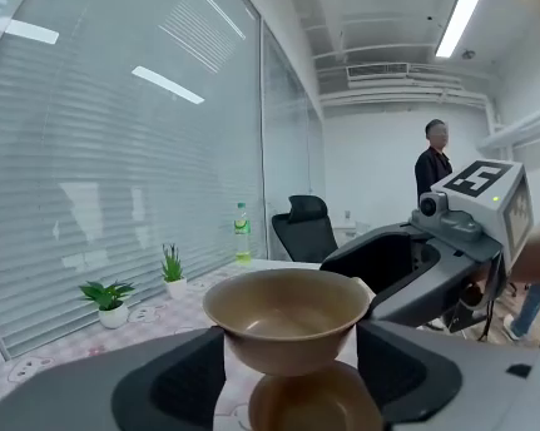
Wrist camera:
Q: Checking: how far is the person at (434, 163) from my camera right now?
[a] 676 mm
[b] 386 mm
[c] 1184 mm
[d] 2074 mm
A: c
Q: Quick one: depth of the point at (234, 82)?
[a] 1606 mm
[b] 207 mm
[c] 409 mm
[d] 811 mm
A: d
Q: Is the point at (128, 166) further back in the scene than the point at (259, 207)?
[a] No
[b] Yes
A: a
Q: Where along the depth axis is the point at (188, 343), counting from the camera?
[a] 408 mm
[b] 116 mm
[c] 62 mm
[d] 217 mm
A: c
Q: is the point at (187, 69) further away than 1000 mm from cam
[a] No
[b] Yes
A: a
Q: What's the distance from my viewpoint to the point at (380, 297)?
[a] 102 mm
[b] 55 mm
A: a
